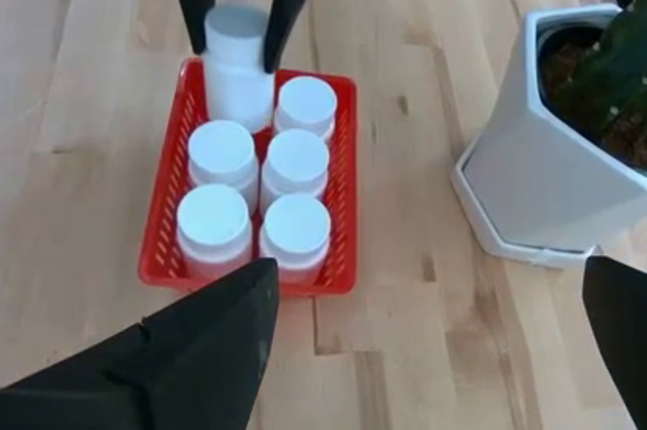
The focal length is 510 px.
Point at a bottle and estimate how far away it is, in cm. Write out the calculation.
Pixel: (293, 242)
Opposite edges: (294, 193), (294, 282)
Apparent size = 282 - 193 = 89 px
True size ≈ 4.8 cm
Depth = focal length * true size / apparent size = 510 * 4.8 / 89 = 27.5 cm
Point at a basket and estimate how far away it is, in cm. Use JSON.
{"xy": [161, 262], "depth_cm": 26.4}
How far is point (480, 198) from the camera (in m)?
0.364
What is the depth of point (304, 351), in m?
0.314
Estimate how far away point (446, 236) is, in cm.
37.7
